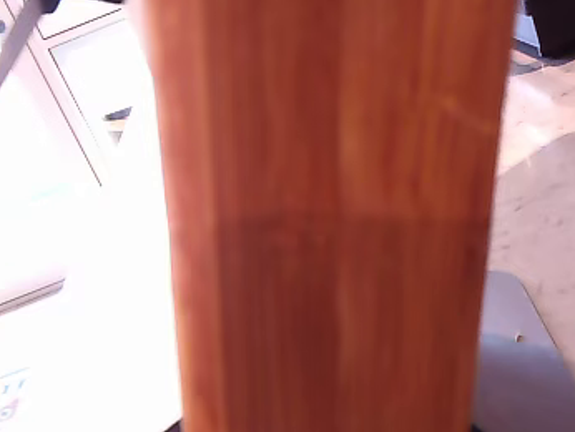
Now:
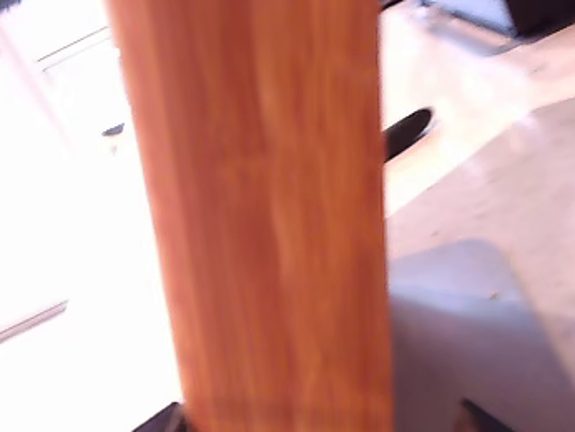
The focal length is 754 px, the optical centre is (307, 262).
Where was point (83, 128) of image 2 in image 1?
[86, 110]
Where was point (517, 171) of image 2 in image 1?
[546, 202]
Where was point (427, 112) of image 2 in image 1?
hidden
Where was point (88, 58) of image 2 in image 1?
[96, 40]
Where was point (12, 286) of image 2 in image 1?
[2, 264]
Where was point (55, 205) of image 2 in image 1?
[51, 185]
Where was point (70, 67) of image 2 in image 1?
[77, 47]
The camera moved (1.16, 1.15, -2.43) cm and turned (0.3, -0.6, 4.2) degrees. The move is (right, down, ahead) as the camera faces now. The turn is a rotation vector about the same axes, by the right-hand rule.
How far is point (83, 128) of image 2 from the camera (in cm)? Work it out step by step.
In image 1: (86, 110)
Lens distortion: small
Corrected for the turn = (86, 110) rotated by (-0.3, 0.6, -4.2) degrees = (84, 131)
Disparity in y = 131 - 128 = 3 px, too small to triangulate
Depth by eye ≈ 289.1 cm
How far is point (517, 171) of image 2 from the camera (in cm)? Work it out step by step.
In image 1: (546, 202)
Lens distortion: small
Corrected for the turn = (546, 202) rotated by (-0.3, 0.6, -4.2) degrees = (550, 188)
Disparity in x = 550 - 517 = 33 px
Pixels from centre = 550 - 307 = 243 px
Depth = (focal length × move right - pixels from centre × move ahead) / disparity = (754 × 1.16 - 243 × (-2.43)) / 33 = (874.64 - (-590.49)) / 33 = 1465.13 / 33 = 44.4 cm
